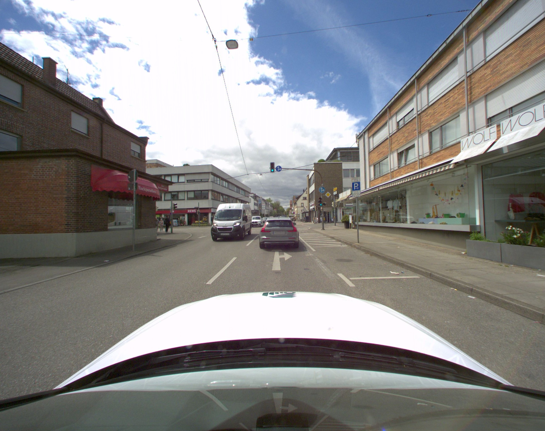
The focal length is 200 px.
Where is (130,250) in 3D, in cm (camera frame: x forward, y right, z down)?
(975, -698, 169)

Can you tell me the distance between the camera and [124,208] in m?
15.8

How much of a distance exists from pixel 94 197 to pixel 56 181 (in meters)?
1.29

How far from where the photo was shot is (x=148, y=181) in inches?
452

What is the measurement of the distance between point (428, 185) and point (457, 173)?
7.57 feet

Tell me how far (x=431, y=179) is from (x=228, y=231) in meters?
11.1

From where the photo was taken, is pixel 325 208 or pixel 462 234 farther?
pixel 325 208

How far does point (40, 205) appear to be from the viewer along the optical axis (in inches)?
323

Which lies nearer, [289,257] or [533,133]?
[533,133]

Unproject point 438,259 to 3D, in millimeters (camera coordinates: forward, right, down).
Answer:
(6006, 4764, 1323)

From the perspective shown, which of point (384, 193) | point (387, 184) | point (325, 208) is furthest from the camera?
point (325, 208)

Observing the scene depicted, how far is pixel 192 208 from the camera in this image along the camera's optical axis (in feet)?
137

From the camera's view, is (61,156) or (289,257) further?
(61,156)

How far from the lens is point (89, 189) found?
8.70 m

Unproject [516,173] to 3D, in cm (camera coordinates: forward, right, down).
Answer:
(563, 664, -111)

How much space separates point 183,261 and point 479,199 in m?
10.1

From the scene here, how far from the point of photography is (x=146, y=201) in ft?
40.4

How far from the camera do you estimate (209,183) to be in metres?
41.5

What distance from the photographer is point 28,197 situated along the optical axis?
824 cm

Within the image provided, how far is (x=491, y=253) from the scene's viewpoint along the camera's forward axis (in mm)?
5725

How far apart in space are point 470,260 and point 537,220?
2.16 meters

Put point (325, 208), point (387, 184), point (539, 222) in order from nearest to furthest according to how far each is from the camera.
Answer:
point (539, 222) < point (387, 184) < point (325, 208)

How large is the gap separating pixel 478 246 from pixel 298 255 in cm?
553
